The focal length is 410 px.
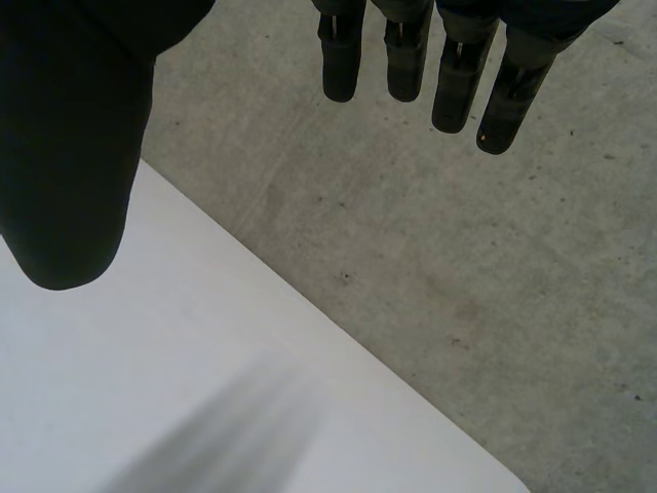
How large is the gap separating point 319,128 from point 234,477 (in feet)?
1.677

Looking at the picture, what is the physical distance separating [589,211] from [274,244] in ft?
1.585

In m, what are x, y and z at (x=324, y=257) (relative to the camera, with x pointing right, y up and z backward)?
(0.000, -0.024, -0.685)

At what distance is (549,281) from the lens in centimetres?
58.0

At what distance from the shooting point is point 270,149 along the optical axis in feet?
2.279

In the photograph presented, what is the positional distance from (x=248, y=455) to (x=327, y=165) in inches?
17.70

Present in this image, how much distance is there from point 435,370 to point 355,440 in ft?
0.790

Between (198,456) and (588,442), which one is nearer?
(198,456)

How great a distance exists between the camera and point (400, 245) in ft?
2.106

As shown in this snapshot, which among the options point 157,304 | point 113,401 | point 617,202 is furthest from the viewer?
point 617,202

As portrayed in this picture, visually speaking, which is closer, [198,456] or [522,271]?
[198,456]

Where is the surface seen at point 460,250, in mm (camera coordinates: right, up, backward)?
(206, -11, -614)

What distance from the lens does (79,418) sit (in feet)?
0.941

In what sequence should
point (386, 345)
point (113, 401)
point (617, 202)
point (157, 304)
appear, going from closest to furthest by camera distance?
point (113, 401) < point (157, 304) < point (617, 202) < point (386, 345)

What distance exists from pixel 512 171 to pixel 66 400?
0.584m

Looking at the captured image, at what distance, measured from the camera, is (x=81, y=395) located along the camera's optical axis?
30.2 cm

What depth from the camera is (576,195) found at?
0.558 meters

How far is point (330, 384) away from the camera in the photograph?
1.696 feet

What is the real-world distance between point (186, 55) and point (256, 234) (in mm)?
348

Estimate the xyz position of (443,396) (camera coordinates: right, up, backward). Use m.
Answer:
(0.191, -0.247, -0.646)

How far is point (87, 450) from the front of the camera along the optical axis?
0.273 meters

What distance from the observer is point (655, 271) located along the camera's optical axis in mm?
538
